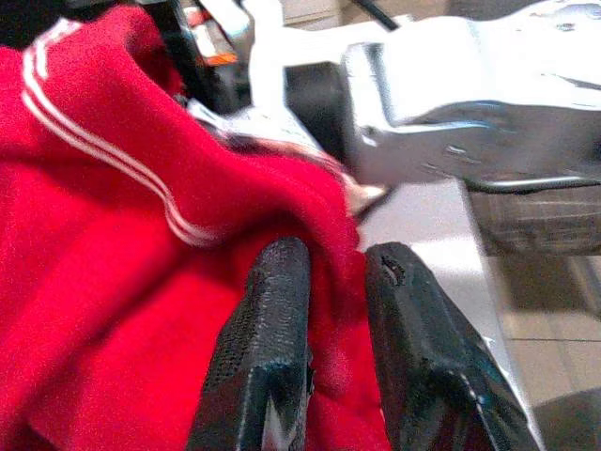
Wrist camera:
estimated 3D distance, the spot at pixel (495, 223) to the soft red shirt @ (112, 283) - 69.6 cm
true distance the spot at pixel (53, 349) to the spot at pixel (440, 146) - 13.9 cm
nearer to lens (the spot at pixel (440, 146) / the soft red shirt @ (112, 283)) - The soft red shirt @ (112, 283)
